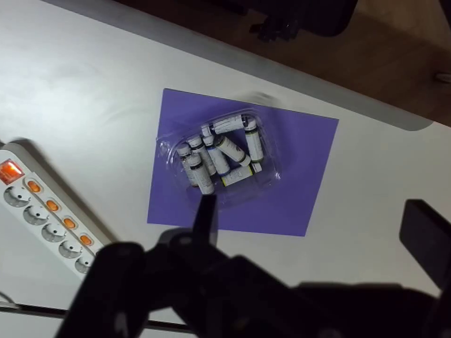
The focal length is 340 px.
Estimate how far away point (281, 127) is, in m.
0.633
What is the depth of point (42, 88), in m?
0.536
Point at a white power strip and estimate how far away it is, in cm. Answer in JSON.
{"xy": [12, 176], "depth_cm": 54.6}
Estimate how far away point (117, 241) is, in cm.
66.3
